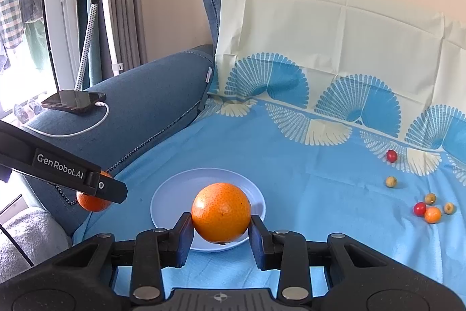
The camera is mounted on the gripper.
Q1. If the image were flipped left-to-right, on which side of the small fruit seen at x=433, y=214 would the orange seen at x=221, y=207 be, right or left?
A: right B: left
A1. A

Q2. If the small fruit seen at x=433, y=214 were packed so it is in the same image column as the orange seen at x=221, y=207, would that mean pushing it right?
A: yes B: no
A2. B

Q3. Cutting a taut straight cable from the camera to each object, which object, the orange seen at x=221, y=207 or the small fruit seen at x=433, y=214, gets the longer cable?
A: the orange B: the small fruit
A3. B

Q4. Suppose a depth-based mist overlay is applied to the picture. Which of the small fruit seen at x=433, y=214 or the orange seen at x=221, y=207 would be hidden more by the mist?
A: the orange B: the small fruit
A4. B

